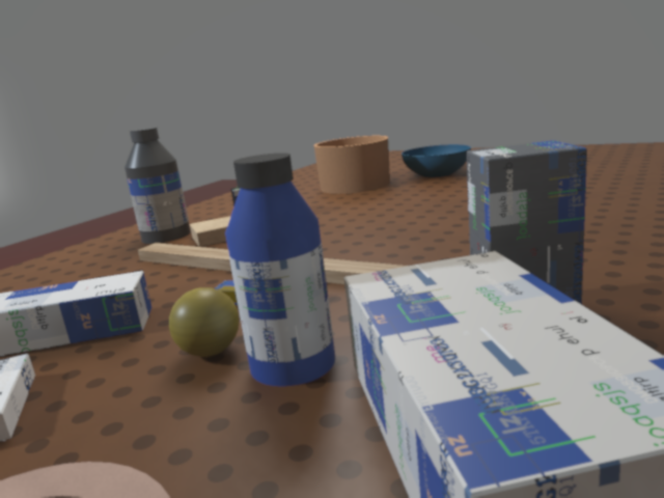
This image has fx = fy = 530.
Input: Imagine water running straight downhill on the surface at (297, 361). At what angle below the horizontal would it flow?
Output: Roughly 89 deg
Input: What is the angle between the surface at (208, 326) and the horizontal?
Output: Roughly 75 deg
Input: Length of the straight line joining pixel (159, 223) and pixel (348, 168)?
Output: Roughly 27.3 centimeters
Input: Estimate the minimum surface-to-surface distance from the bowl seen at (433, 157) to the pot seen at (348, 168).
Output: Roughly 2.1 centimeters
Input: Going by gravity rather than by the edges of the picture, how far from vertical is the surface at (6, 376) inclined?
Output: Roughly 90 deg
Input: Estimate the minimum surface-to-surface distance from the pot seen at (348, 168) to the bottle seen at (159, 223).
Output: Roughly 21.4 centimeters
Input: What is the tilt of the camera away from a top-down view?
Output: Roughly 72 deg
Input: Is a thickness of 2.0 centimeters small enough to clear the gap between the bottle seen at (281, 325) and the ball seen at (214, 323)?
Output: No
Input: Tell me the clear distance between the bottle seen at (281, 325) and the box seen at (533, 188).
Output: Roughly 9.7 centimeters
